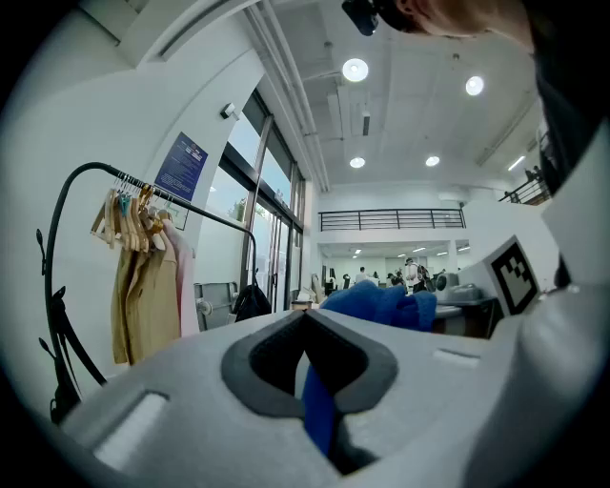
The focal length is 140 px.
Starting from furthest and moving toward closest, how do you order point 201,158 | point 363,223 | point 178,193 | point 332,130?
point 363,223 → point 332,130 → point 201,158 → point 178,193

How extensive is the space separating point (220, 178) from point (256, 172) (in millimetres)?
707

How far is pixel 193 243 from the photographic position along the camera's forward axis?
90.9 centimetres

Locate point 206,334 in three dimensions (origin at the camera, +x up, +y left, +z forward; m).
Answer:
(-0.051, 0.054, 0.062)

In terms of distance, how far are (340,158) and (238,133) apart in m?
3.79

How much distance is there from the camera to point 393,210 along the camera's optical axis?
490.5 centimetres

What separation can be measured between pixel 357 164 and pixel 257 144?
12.158ft

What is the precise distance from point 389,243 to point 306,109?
492.6 cm

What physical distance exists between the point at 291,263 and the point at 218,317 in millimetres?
2289

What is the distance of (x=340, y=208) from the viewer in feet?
17.72

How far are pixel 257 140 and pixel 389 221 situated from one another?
493.9 cm

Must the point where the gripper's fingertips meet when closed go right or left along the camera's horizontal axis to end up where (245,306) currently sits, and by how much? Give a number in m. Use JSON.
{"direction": "left", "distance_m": 0.423}

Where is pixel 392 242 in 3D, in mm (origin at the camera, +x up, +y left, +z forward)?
(-46, -3219, 4813)

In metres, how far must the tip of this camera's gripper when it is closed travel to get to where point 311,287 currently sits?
4.50

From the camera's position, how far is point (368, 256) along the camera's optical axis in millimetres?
5845

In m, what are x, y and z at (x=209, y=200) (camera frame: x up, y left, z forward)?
(0.460, 1.075, 1.420)

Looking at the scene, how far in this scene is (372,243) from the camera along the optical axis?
498.9 centimetres

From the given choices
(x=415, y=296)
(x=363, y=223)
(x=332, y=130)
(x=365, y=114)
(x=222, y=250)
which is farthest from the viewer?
(x=363, y=223)

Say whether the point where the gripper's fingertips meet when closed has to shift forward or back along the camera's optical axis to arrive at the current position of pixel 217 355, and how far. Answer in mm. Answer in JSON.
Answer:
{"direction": "back", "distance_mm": 62}

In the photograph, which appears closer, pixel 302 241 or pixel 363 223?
pixel 302 241

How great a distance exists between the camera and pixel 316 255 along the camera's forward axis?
5.12m

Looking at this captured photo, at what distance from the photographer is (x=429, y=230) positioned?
4490mm

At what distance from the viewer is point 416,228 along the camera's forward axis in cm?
462.3

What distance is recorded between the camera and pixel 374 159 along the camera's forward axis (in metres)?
4.40

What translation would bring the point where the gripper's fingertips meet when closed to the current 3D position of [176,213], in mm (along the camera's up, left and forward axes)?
(236, 860, 657)

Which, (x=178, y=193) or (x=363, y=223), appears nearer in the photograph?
(x=178, y=193)
